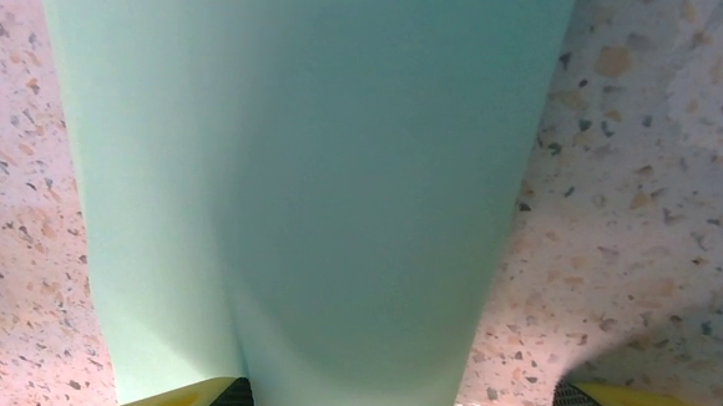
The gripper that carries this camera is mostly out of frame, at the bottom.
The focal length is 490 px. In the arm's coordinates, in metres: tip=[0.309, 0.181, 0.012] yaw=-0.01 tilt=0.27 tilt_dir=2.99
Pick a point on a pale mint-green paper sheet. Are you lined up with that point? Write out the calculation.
Pale mint-green paper sheet: pixel (303, 96)
Spot straight below the gripper: (408, 401)
Error right in the picture ≈ -0.015 m
Error up in the picture ≈ 0.058 m
Picture right, in the arm's axes = (cos(yaw), sin(yaw)) = (cos(-0.01), sin(-0.01)) = (1.000, -0.010)
Picture up, in the arm's axes = (-sin(yaw), cos(yaw)) = (0.010, 1.000)
Move = error right · picture right + error up · picture up = -0.015 · (1.000, -0.010) + 0.058 · (0.010, 1.000) = (-0.014, 0.058) m
New position = tip + move = (0.309, 0.181) + (-0.014, 0.058) = (0.295, 0.239) m
Distance to move = √((-0.014)² + 0.058²) = 0.060 m
Lined up (within 0.02 m)? 0.060 ≥ 0.02, so no
